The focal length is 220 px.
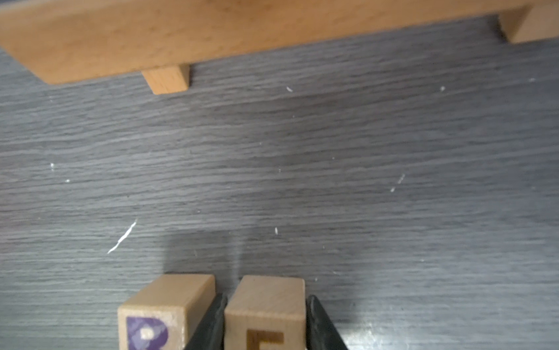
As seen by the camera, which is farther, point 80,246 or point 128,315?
point 80,246

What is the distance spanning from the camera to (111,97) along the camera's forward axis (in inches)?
4.60

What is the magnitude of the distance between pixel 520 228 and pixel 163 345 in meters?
0.147

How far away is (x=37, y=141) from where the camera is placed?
0.123 metres

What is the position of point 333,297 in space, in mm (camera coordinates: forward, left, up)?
(103, -25, -53)

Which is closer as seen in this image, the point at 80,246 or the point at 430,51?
the point at 430,51

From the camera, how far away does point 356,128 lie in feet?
0.331

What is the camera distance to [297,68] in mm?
104

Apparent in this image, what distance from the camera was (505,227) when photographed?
0.093m

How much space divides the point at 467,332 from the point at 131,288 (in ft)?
0.528

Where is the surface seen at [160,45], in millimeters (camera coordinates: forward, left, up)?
(63, 33, 34)

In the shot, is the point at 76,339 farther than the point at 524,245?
Yes

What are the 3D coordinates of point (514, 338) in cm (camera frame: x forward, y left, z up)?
(9.3, -9.7, -6.3)

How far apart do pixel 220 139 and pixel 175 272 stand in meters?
0.067

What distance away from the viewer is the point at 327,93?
0.102 meters

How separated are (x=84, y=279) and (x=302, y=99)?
5.81 inches

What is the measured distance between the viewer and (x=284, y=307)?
8.0 cm

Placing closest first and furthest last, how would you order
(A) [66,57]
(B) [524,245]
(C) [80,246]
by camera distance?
(A) [66,57] → (B) [524,245] → (C) [80,246]

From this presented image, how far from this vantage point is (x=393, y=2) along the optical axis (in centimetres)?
5.4

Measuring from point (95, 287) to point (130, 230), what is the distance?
38 millimetres

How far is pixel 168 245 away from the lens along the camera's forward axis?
114 millimetres

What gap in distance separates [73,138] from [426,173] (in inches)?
7.03

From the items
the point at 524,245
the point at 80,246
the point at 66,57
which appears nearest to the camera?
the point at 66,57
